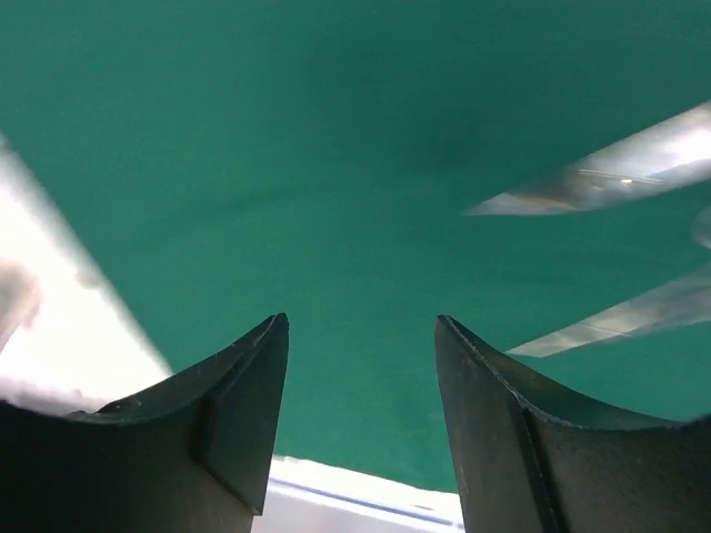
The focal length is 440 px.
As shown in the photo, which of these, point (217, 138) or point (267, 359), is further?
point (217, 138)

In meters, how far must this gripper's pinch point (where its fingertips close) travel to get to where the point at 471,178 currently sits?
0.07

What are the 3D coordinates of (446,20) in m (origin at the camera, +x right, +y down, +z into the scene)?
(0.025, -0.077, 0.132)

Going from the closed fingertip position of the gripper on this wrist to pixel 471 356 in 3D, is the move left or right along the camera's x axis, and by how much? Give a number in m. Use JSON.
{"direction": "right", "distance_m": 0.027}

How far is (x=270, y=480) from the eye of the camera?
0.46 metres

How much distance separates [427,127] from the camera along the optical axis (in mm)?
157

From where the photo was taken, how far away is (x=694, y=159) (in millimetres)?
140

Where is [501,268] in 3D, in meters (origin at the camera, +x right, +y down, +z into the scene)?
(0.060, -0.002, 0.191)

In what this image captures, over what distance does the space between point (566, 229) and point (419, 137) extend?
68 mm

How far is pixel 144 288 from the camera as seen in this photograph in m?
0.27

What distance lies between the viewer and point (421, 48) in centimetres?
13.9

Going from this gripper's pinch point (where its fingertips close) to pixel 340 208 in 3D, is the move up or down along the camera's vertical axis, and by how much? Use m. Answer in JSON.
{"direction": "up", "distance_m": 0.046}

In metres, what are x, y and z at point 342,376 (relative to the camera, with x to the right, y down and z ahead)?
(-0.014, 0.067, 0.283)

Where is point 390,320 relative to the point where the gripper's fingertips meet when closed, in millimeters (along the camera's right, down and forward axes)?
(15, 7, 84)

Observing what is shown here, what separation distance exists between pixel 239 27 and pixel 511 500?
16.0 cm

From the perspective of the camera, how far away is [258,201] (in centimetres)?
20.1

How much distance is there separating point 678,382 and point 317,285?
184 millimetres

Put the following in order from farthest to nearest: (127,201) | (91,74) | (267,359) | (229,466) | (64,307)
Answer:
1. (64,307)
2. (127,201)
3. (91,74)
4. (267,359)
5. (229,466)

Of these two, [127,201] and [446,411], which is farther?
[127,201]

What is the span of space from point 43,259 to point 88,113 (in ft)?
0.47

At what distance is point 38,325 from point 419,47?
378 millimetres

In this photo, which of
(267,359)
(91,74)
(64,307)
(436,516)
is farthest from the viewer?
(436,516)

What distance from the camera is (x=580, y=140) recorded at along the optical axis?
5.75 inches

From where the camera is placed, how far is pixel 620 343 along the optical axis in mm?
202

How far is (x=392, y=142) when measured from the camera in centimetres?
16.4

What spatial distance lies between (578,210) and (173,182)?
0.18 metres
